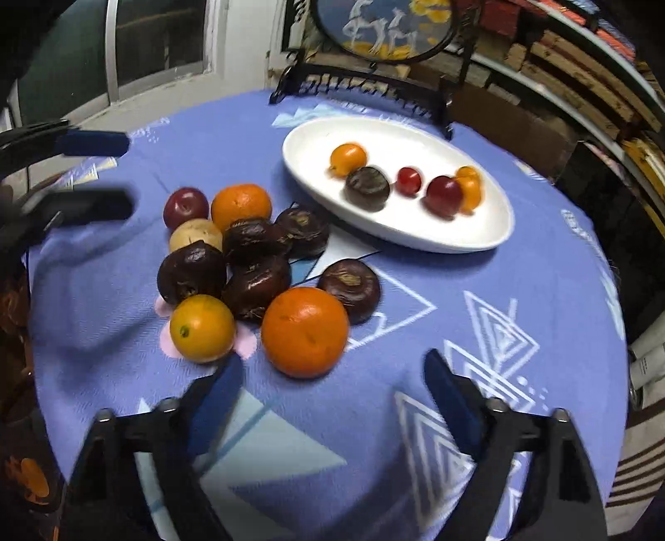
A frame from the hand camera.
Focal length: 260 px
Give me the direct distance from the spot at pixel (474,284) to the spot at pixel (166,321). Give it in meters. Round it. Answer in JSON.
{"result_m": 0.23}
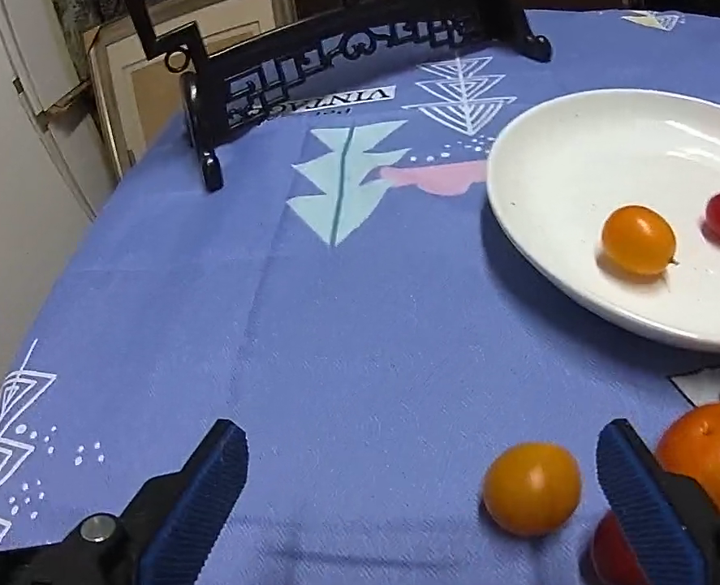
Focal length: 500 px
Give me the direct distance from the red fruit at (615,553) to the white oval plate at (558,152). Give it in meters. Round it. Answer in JSON.
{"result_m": 0.27}
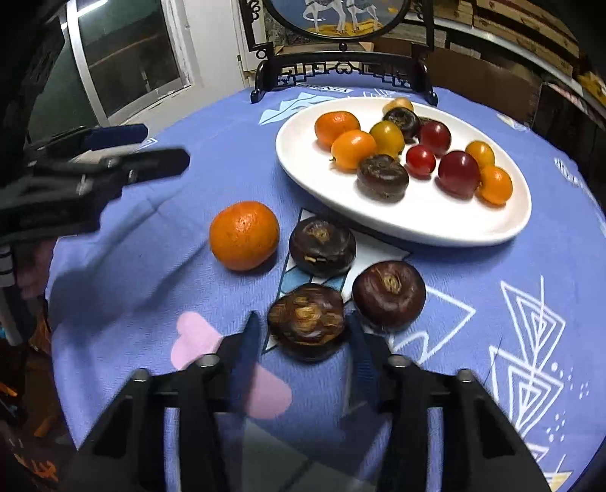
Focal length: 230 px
Give me the direct distance from the tablecloth at (152,265) to the tangerine at (244,235). Give it in meters. Round it. Answer in JSON.
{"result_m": 0.10}
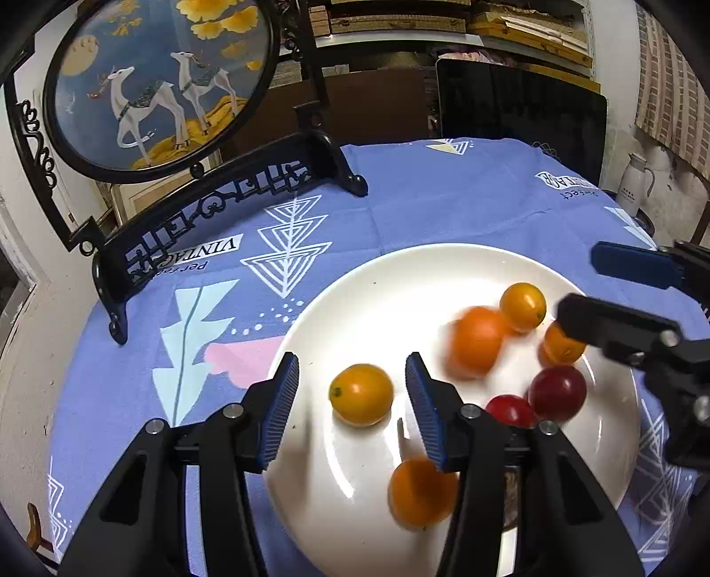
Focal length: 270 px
Give me the direct distance from the dark screen at (524,111) to the yellow-orange fruit at (362,393). Give it in meters. Round it. Answer in JSON.
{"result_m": 1.22}
